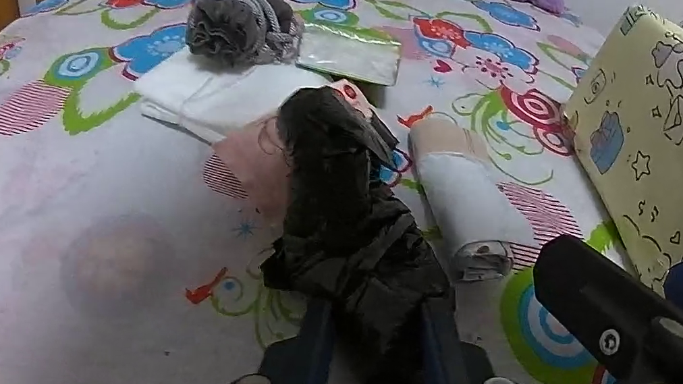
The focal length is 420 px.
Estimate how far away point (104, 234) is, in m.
0.138
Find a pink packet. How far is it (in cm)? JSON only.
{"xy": [250, 161], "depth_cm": 14.3}
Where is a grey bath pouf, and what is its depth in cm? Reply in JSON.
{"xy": [233, 19], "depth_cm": 17.6}
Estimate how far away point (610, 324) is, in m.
0.075
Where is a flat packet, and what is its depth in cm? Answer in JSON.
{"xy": [351, 57], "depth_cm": 20.0}
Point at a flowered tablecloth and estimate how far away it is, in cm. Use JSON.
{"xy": [30, 215], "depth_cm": 13.5}
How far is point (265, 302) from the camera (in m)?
0.134
